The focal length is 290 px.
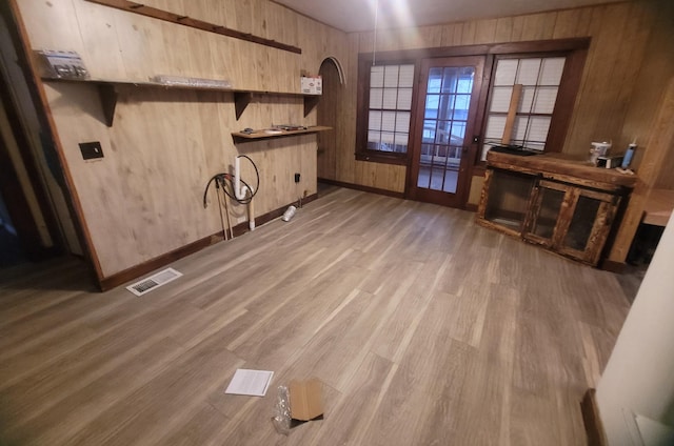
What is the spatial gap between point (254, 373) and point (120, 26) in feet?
8.27

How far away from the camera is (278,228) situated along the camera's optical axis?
358 centimetres

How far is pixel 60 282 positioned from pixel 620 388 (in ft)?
12.0

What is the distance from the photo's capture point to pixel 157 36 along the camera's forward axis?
2262 mm

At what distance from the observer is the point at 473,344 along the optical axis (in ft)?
6.07

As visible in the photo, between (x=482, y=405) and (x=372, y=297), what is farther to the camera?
(x=372, y=297)

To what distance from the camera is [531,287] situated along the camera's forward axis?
2.45 meters

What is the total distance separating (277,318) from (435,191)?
3.39 m

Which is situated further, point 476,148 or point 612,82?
point 476,148

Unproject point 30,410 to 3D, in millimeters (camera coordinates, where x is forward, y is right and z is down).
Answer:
(1403, -1489, 912)

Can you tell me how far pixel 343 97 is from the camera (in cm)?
492

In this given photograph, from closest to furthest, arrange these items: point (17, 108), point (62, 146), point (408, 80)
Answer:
point (62, 146), point (17, 108), point (408, 80)

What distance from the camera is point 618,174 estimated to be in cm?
252

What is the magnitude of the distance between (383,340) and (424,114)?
11.6 feet

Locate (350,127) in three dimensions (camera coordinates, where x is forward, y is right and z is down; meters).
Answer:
(5.01, 0.23, -1.65)

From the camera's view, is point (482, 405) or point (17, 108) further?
point (17, 108)

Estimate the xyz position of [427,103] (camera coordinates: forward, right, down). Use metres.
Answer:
(4.23, 1.32, -1.75)

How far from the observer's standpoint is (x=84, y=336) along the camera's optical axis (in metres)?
1.85

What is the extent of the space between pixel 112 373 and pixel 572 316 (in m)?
3.01

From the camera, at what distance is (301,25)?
3625 mm

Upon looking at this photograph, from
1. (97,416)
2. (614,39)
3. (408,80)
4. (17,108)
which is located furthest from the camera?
(408,80)

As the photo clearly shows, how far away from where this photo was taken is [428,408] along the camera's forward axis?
1.45 metres

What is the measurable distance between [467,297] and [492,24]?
3401mm
